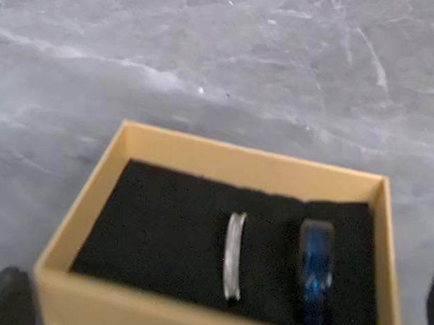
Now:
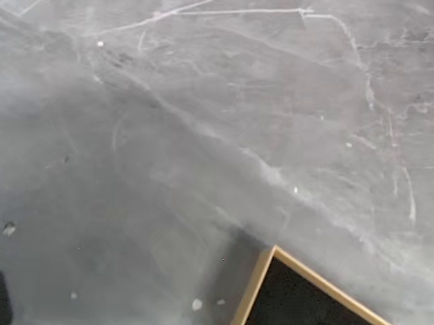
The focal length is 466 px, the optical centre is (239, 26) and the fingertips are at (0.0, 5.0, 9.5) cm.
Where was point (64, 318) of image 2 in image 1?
out of view
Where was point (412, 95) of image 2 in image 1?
out of view
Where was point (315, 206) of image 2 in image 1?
[233, 103]
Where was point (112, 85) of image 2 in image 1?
out of view
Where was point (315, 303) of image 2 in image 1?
[210, 197]
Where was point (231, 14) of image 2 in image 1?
out of view
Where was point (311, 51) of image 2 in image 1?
out of view
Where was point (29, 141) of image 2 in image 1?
out of view
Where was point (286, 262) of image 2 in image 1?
[158, 157]
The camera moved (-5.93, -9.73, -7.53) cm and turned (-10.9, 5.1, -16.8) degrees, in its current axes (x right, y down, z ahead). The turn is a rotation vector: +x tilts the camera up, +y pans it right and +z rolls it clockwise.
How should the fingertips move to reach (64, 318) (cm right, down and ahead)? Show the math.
Same point in image 1: out of view, so can't triangulate
Estimated depth ≈ 19.9 cm
Right of the camera ≈ -7.4 cm
Down from the camera ≈ 11.7 cm
From the fingertips = (right, down, depth) - fingertips = (-7.4, 11.7, 19.9) - (0.0, 5.0, 9.5) = (-7.4, 6.7, 10.4) cm
Between the fingers? no
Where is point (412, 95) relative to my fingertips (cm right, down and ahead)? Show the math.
Same point in image 1: out of view, so can't triangulate
Estimated depth ≈ 28.2 cm
Right of the camera ≈ 10.5 cm
Down from the camera ≈ 3.9 cm
From the fingertips = (right, down, depth) - fingertips = (10.5, 3.9, 28.2) - (0.0, 5.0, 9.5) = (10.5, -1.1, 18.7) cm
Between the fingers? no
